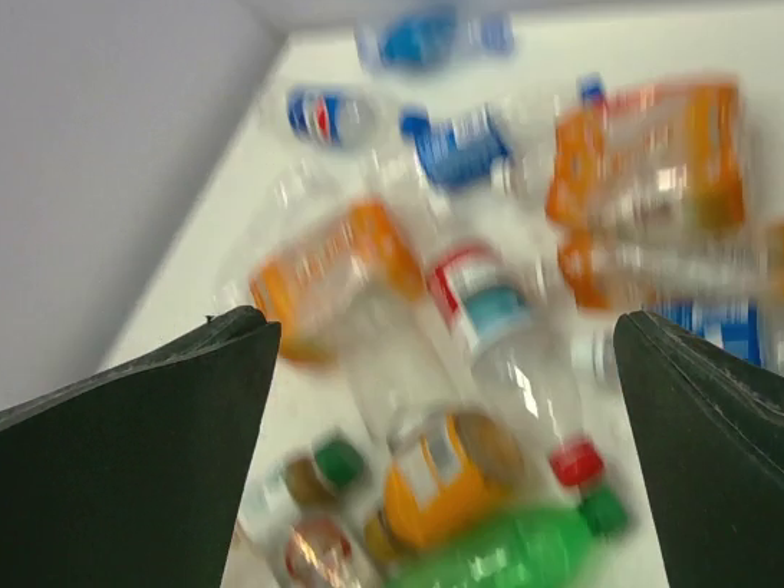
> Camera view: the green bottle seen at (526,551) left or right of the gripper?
Right
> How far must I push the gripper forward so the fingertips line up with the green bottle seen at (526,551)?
1.2 cm
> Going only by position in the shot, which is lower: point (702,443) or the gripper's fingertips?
Point (702,443)
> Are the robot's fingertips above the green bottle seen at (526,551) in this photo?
Yes
